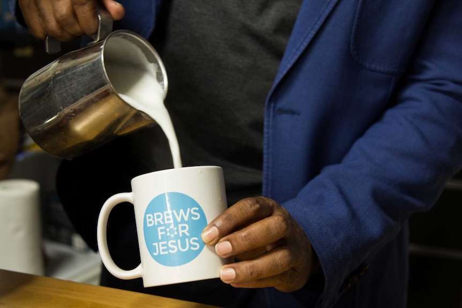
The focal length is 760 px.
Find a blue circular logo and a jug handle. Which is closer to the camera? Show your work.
Blue circular logo: pixel (173, 228), depth: about 60.5 cm
Jug handle: pixel (98, 36), depth: about 72.4 cm
Compare the depths: 60.5 < 72.4
Answer: blue circular logo
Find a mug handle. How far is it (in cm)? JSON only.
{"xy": [103, 237], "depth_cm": 64.5}
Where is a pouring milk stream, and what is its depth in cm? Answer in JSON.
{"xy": [143, 93], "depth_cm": 75.2}
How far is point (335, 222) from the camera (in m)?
0.717
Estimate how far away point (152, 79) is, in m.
0.765
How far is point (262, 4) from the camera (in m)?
0.849
